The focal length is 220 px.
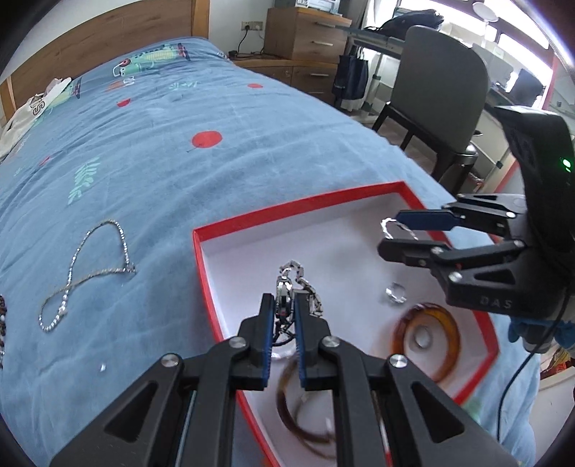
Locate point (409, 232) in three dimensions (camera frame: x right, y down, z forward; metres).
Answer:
(0.109, -0.008, 0.171)

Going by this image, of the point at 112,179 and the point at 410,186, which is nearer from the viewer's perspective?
the point at 112,179

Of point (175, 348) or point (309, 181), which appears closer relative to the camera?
point (175, 348)

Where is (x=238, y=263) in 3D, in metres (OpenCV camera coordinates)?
(-0.037, 0.017, 0.173)

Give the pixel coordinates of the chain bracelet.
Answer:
(284,289)

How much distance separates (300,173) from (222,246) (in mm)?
126

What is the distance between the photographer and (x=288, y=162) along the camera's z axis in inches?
9.82

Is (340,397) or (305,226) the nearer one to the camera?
(340,397)

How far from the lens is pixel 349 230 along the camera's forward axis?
0.202 metres

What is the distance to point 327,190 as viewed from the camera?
0.746 ft

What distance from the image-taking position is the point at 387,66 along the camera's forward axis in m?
1.114

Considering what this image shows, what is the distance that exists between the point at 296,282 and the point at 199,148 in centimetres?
22.8

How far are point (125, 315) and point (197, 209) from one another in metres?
0.118

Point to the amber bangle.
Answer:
[427, 340]

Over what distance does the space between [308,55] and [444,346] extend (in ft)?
5.468

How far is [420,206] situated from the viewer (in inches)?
7.23

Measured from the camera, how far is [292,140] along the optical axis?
282mm

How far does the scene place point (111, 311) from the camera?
0.429ft

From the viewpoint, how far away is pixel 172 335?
0.134 metres
